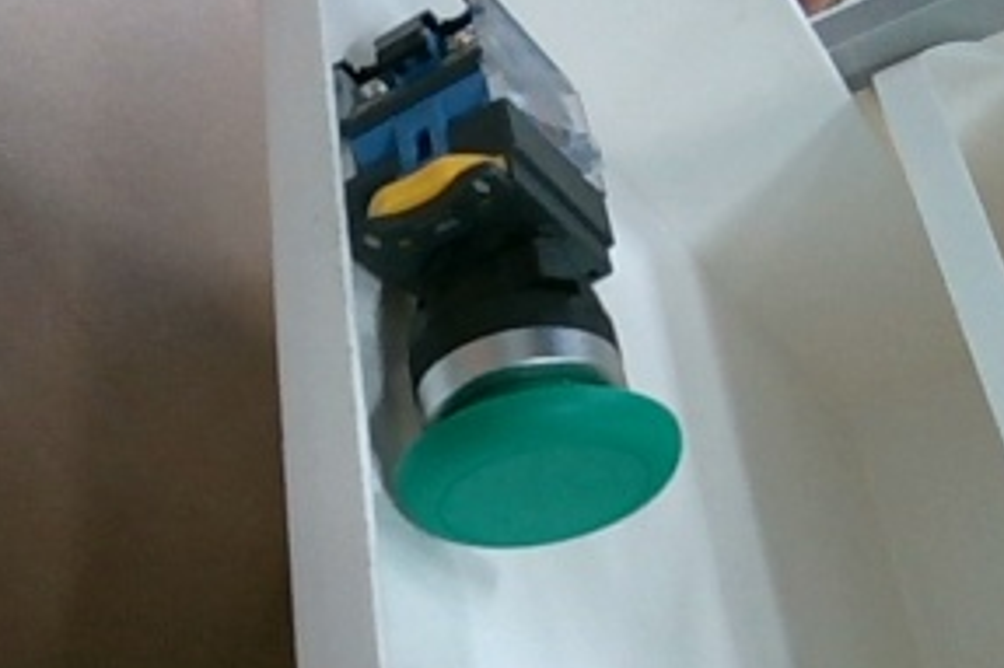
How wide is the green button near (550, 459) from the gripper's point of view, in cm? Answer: 3.7cm, roughly.
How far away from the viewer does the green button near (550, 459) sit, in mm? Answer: Maybe 178mm.
